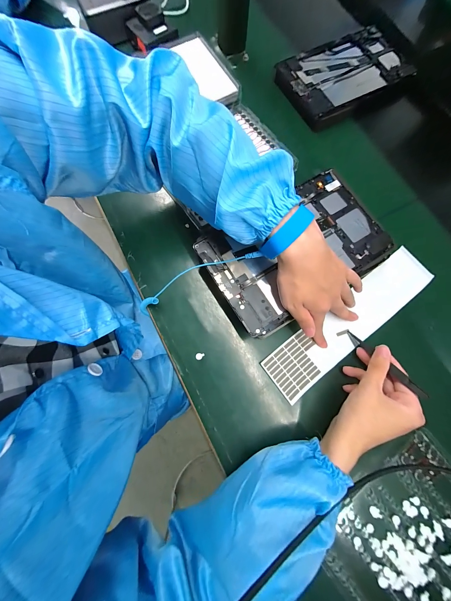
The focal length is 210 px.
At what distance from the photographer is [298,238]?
21.2 cm

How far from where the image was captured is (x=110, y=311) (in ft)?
0.789

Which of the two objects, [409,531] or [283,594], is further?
[409,531]

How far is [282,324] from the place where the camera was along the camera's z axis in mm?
304

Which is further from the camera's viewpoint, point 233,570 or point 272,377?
point 272,377

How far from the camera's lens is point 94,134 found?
0.202 meters

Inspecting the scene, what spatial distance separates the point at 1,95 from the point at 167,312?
0.248 m

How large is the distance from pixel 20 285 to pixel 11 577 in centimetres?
20.1

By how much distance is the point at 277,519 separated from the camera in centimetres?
21.1

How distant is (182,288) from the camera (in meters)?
0.330

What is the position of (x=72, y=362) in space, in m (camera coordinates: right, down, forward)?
(-0.193, 0.078, 0.269)

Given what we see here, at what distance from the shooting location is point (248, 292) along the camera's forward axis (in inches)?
10.91

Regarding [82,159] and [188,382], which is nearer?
[82,159]

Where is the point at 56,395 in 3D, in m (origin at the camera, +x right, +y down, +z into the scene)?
(-0.173, 0.097, 0.220)

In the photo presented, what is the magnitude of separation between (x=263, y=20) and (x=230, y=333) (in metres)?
0.690

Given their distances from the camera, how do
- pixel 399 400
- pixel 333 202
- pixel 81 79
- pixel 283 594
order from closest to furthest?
1. pixel 81 79
2. pixel 283 594
3. pixel 399 400
4. pixel 333 202

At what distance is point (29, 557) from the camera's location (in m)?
0.154

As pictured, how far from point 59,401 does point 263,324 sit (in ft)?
0.764

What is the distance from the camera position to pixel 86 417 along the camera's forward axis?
0.230m

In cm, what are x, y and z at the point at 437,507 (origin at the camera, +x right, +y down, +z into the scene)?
(26.9, 26.4, 27.3)

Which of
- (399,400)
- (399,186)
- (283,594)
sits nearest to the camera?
(283,594)

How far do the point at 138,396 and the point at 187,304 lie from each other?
0.487ft

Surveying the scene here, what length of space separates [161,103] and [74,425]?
31.9 cm
